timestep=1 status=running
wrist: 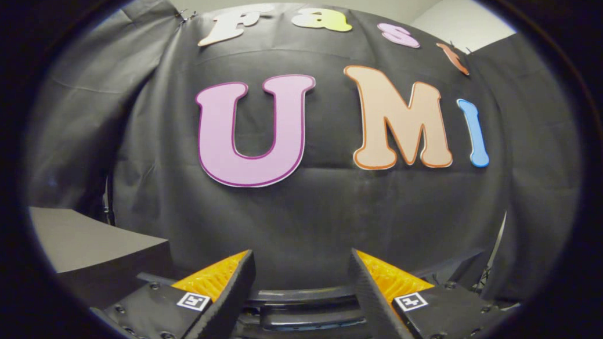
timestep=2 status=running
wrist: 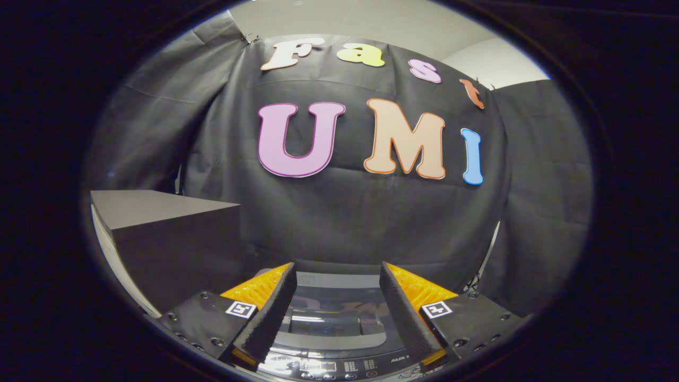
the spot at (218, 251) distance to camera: 9.3 in
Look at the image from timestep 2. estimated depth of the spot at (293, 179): 21.6 in
